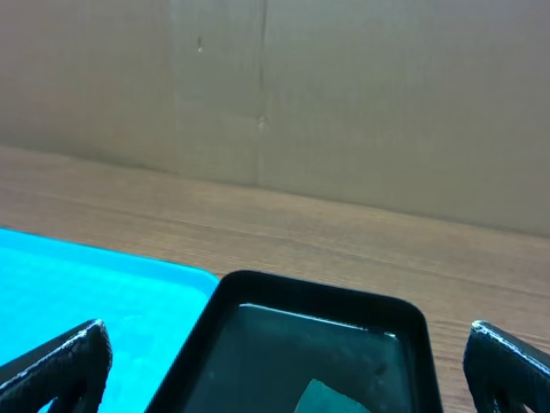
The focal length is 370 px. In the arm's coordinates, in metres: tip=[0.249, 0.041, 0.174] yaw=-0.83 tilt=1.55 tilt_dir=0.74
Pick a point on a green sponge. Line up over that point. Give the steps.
Green sponge: pixel (317, 395)
Spot straight below the gripper: below the picture
Offset right in the picture ~ 0.040 m
Offset up in the picture ~ 0.116 m
Picture right, in the arm's axes = (cos(yaw), sin(yaw)) = (cos(-0.83), sin(-0.83)) = (0.675, -0.738)
Picture up, in the arm's axes = (-sin(yaw), cos(yaw)) = (0.738, 0.675)
Move = offset right * picture right + offset up * picture up = 0.040 * (0.675, -0.738) + 0.116 * (0.738, 0.675) = (0.113, 0.049) m
Target = tip + move = (0.249, 0.041) + (0.113, 0.049) = (0.362, 0.090) m
Length of the move = sqrt(0.113**2 + 0.049**2) = 0.123 m
Lined up before moving (within 0.02 m)? 0.123 >= 0.02, so no
